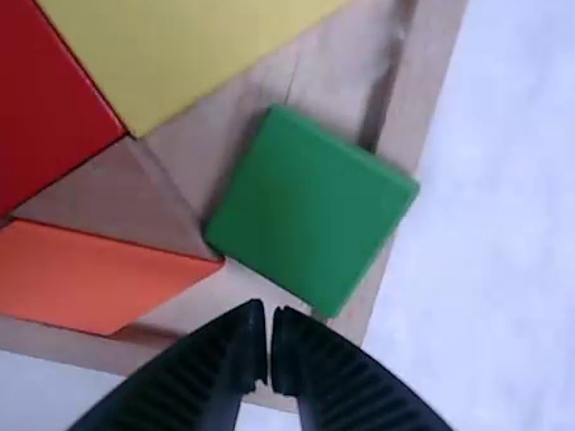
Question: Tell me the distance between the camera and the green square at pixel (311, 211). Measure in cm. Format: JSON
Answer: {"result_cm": 13.4}

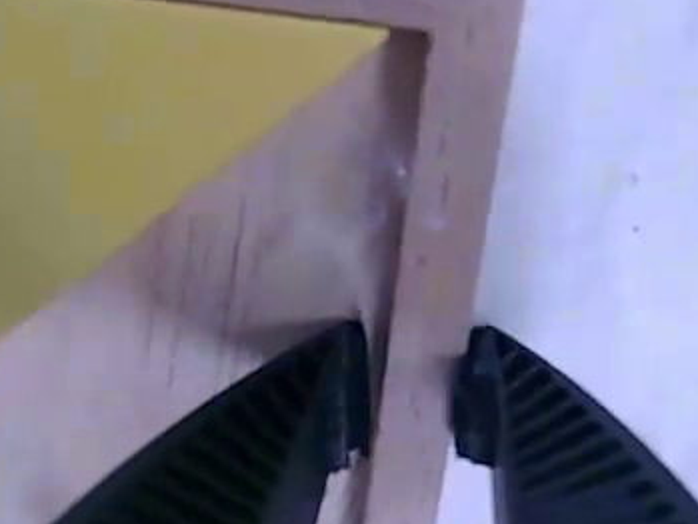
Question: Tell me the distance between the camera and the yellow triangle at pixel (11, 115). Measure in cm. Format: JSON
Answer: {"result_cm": 11.5}

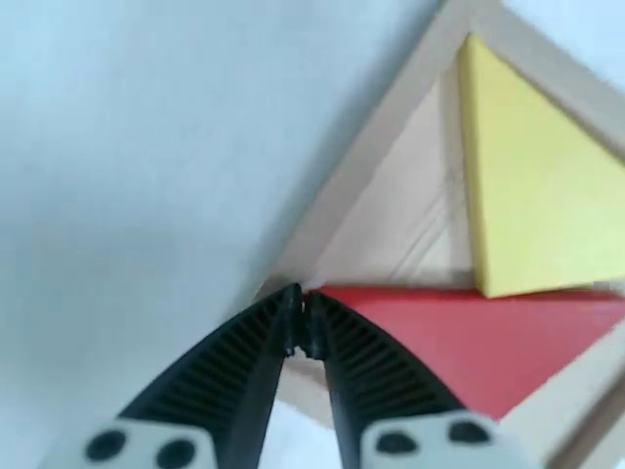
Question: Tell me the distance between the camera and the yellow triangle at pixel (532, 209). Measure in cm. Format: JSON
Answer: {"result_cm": 14.4}

